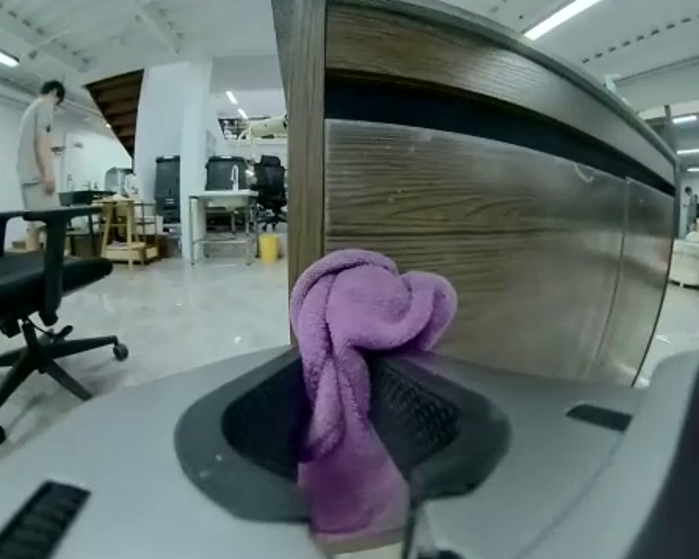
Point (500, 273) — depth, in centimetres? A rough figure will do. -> 15 centimetres.
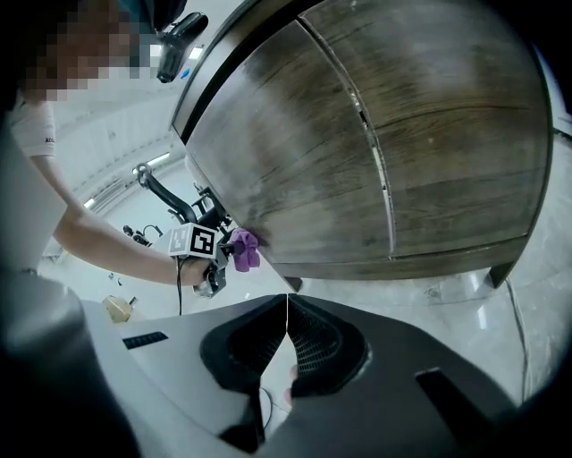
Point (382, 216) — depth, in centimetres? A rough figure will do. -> 21 centimetres.
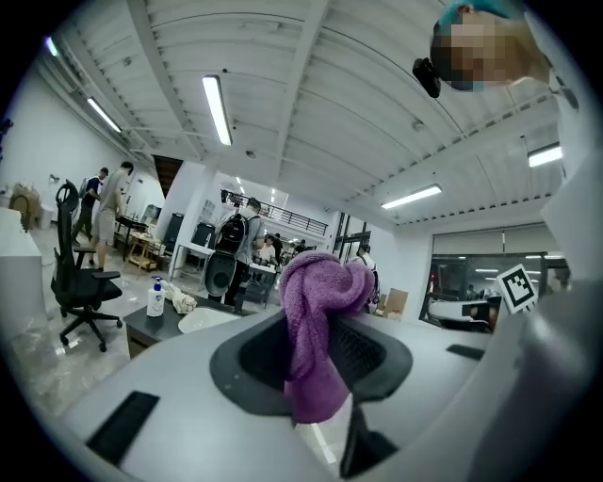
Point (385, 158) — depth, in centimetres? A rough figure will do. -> 180 centimetres.
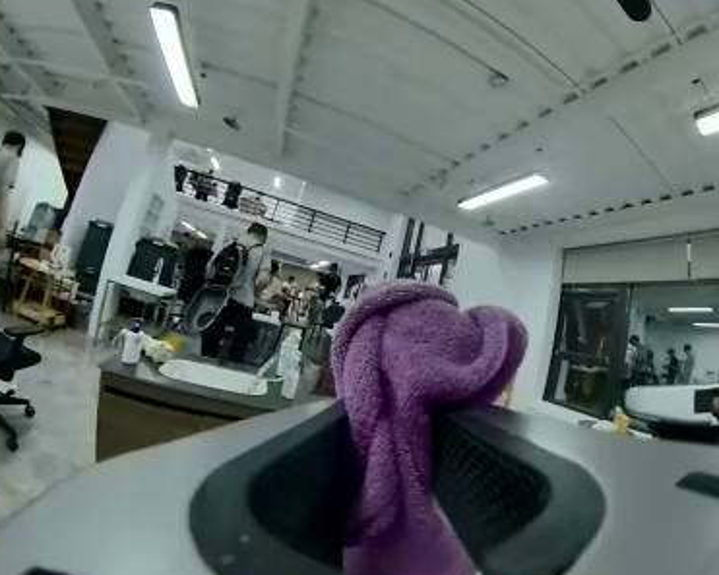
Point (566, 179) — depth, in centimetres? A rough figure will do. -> 251 centimetres.
